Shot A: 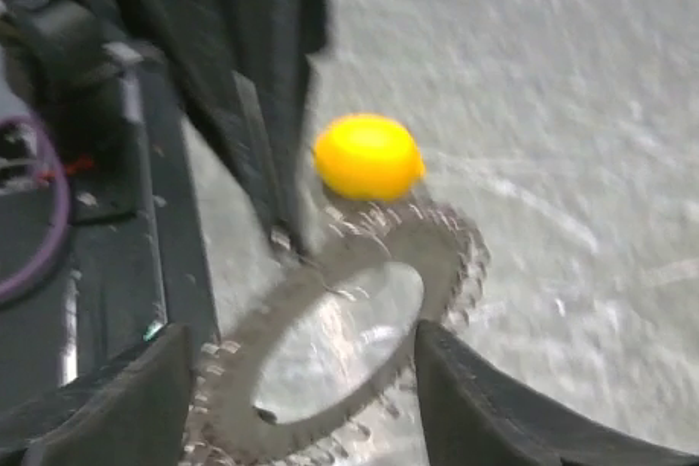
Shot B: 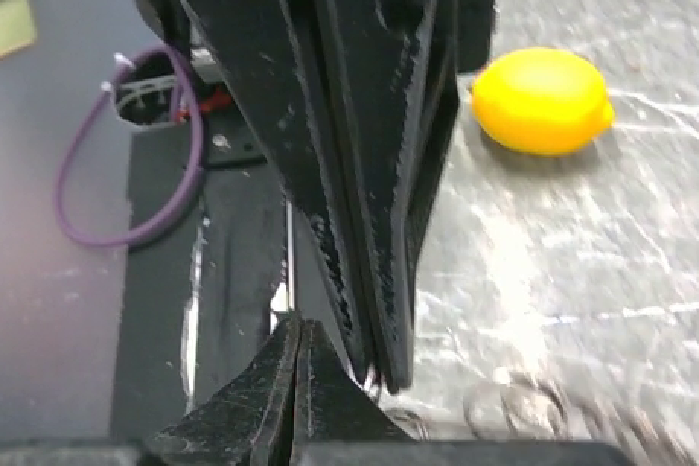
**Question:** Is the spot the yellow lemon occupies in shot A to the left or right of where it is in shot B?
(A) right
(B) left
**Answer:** B

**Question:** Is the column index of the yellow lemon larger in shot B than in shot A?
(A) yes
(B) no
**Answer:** A

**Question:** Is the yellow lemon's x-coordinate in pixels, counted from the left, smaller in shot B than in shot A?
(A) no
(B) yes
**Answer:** A

